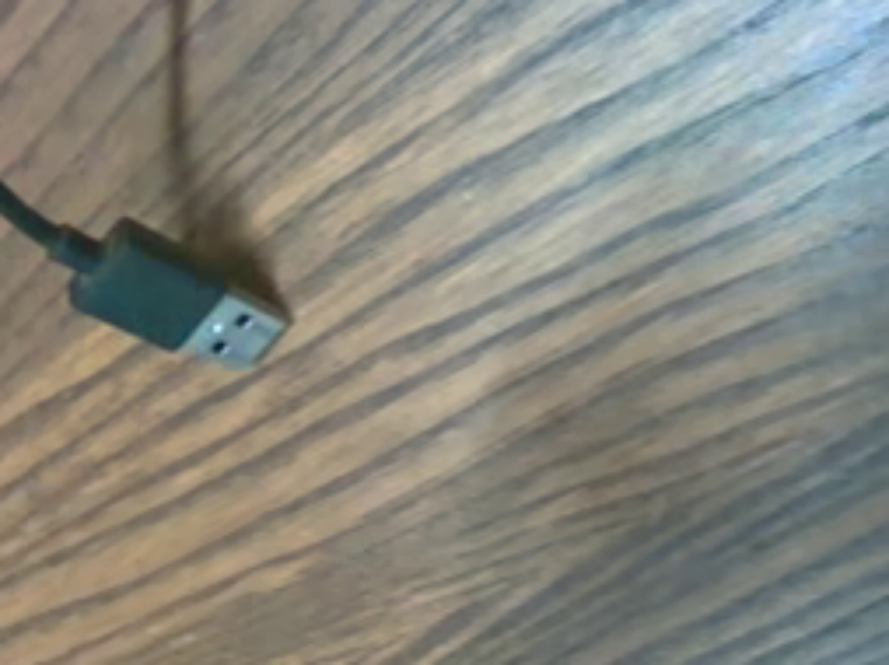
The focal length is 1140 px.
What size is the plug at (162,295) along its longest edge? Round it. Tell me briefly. Approximately 3cm.
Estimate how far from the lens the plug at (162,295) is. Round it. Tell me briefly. 17cm from the camera.
